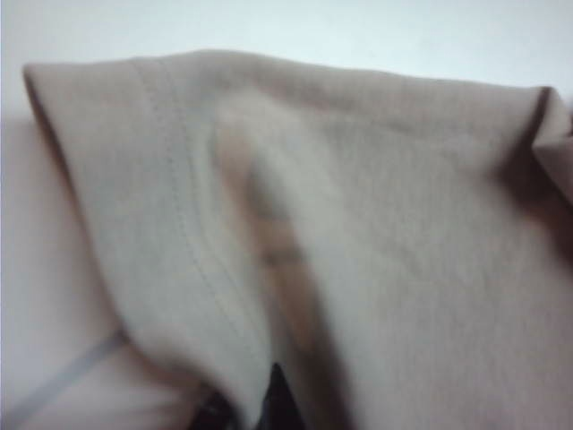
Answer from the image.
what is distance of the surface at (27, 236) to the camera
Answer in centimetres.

approximately 9.3 cm

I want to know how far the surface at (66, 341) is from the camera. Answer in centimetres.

approximately 9.4 cm

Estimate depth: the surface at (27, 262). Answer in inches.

approximately 3.6 in

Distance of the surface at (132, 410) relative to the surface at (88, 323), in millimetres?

approximately 24 mm

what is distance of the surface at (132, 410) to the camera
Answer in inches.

approximately 3.9 in

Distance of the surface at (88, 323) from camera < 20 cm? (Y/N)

Y

